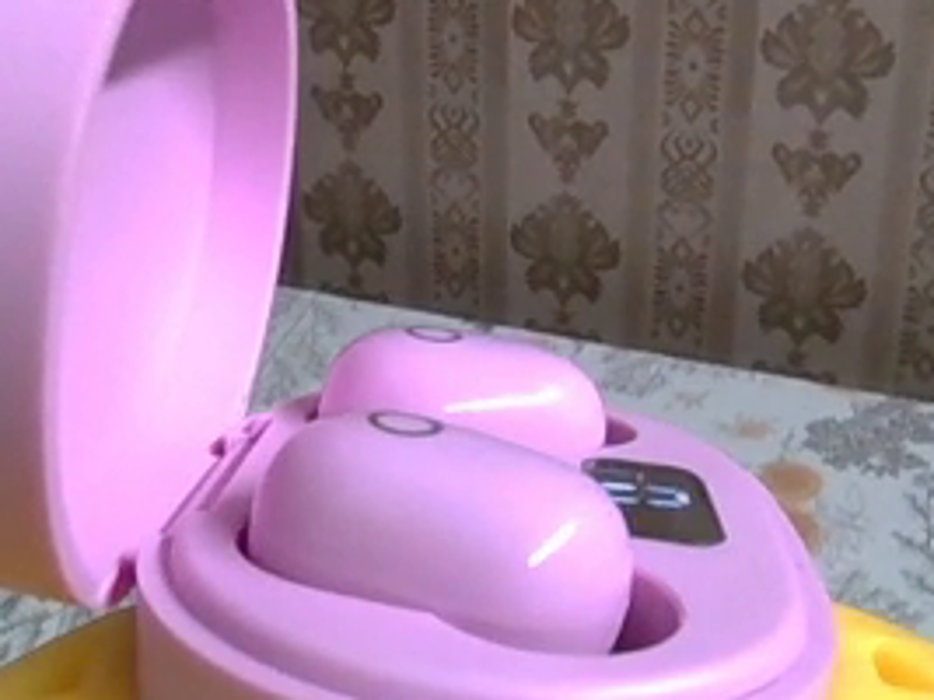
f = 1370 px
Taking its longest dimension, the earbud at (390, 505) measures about 1.9 centimeters.
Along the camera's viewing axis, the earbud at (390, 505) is 6.6 centimeters out.
